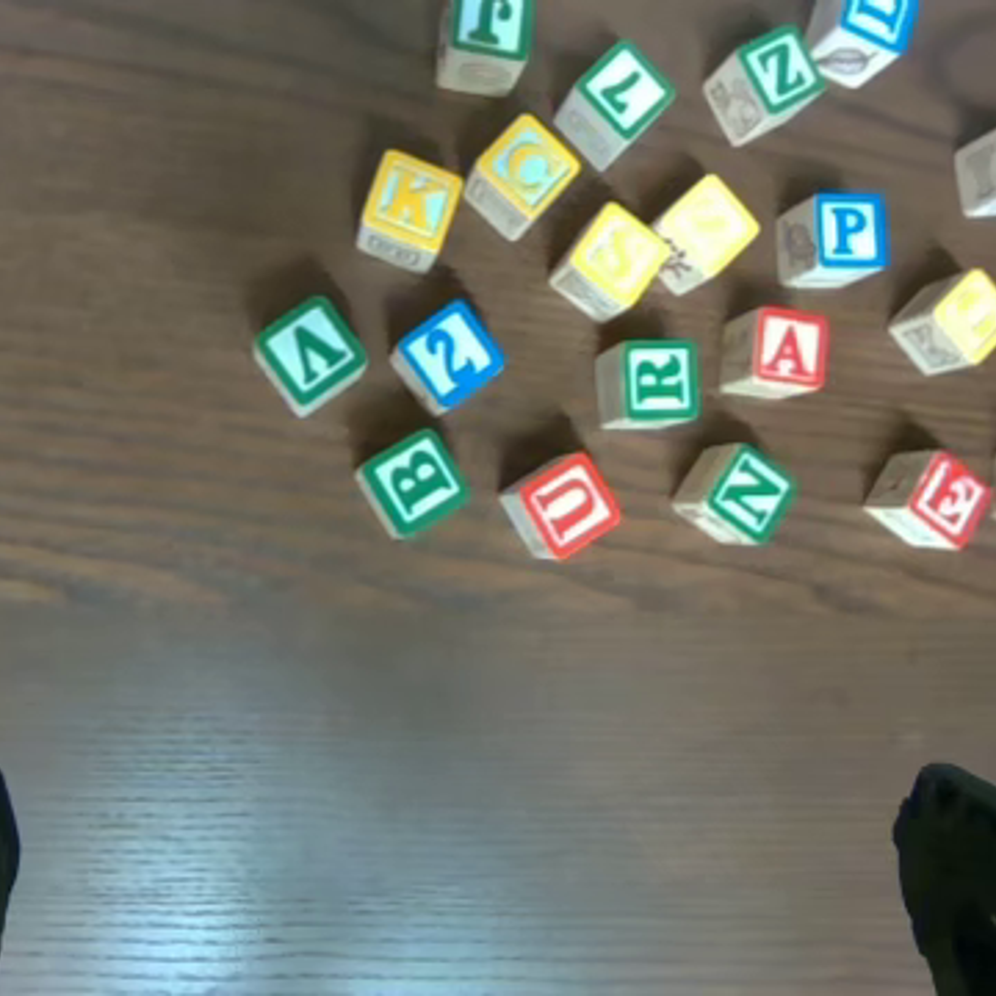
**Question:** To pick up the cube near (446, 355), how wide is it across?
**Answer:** 34 mm

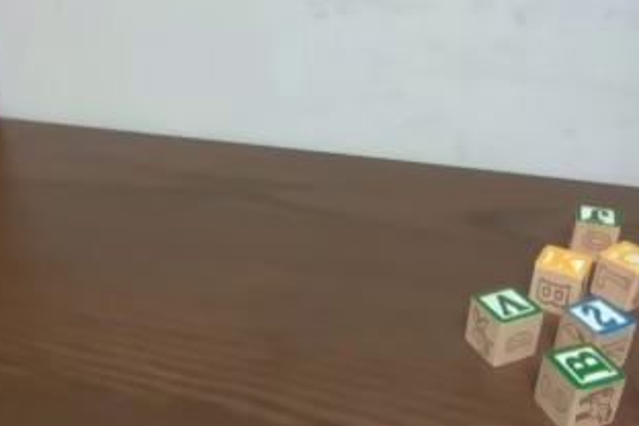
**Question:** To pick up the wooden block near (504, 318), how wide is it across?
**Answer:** 38 mm

